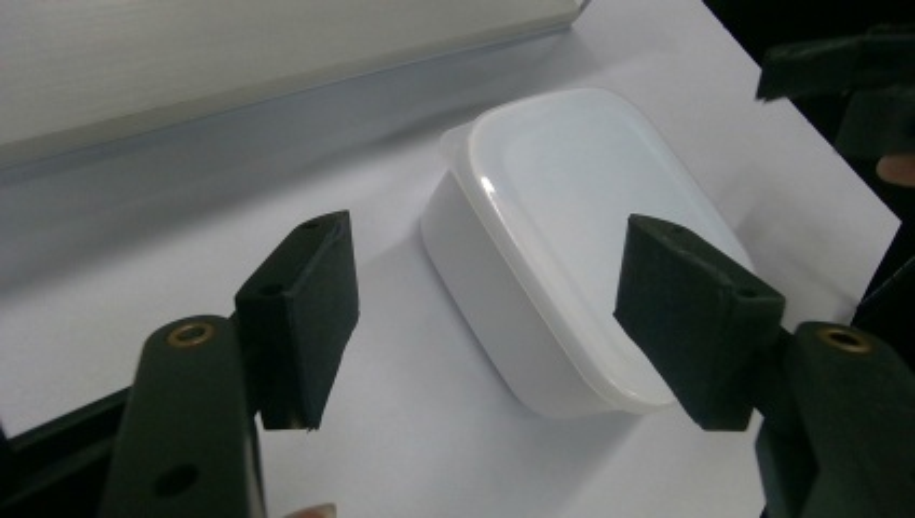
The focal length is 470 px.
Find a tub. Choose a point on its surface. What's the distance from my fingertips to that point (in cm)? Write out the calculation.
Where the fingertips would meet: at (478, 238), depth ≈ 10.8 cm
Tub: at (562, 240), depth ≈ 16.6 cm
Ahead = object depth - fingertip depth = 16.6 - 10.8 = 5.8 cm
Right of the fingertips ≈ 3.2 cm
Down from the fingertips ≈ -0.2 cm
Distance = √(ahead² + right² + down²) = √(5.8² + 3.2² + (-0.2)²) = 6.6 cm
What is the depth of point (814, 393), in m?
0.060
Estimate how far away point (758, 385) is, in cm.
7.7
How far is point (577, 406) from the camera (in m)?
0.173
